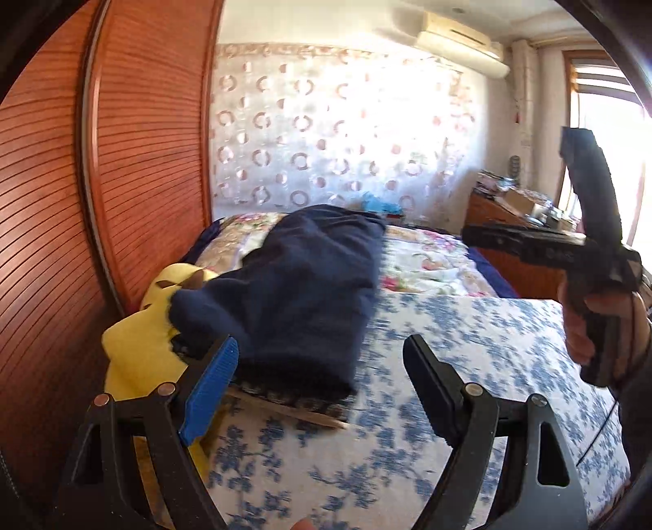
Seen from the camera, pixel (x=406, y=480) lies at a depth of 0.15 meters.
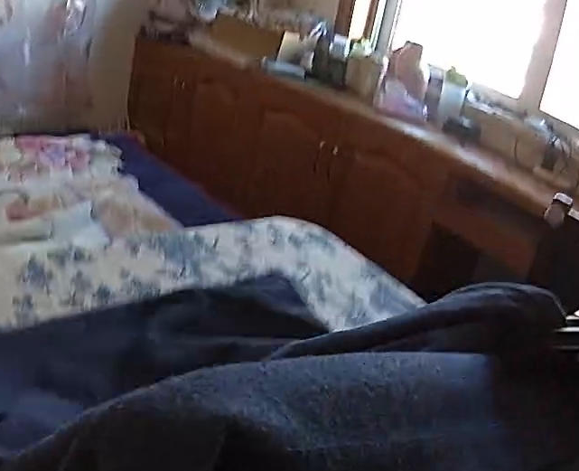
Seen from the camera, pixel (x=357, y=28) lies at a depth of 1.97 meters.
